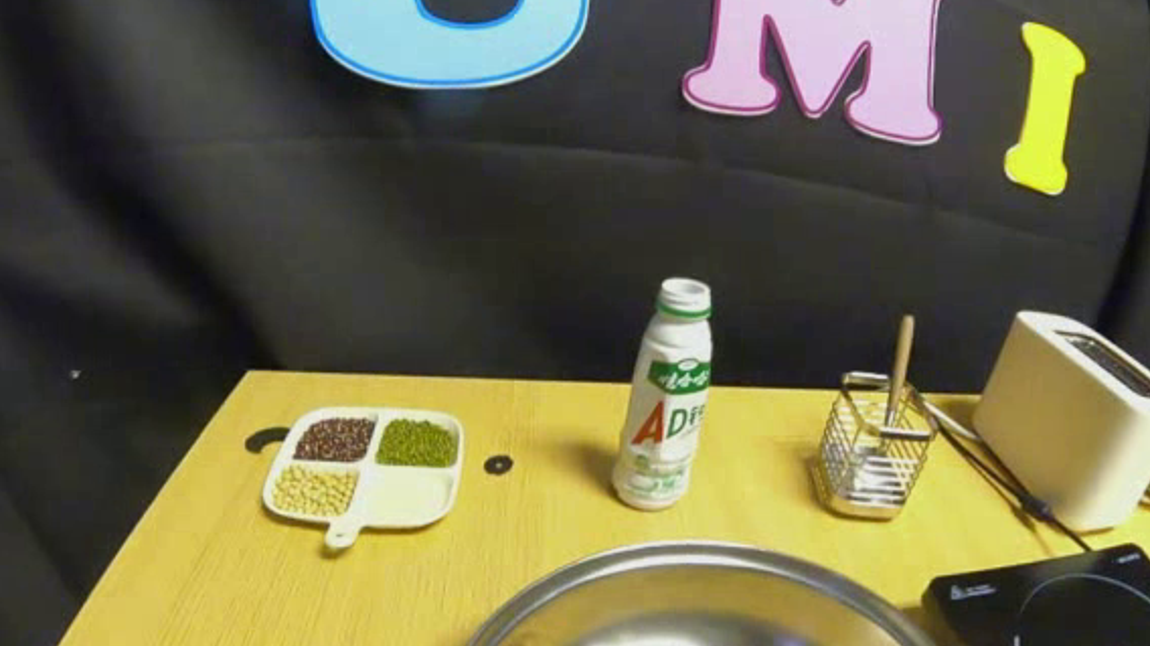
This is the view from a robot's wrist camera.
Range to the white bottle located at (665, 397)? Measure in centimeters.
45.6 centimeters.

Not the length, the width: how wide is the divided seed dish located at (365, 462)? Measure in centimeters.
16.1 centimeters.

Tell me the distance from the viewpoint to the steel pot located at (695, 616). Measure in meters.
0.358 meters.

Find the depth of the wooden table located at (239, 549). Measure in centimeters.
45.4 centimeters.

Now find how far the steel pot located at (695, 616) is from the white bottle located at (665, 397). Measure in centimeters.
18.0 centimeters.

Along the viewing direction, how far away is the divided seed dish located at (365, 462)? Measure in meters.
0.529 meters.

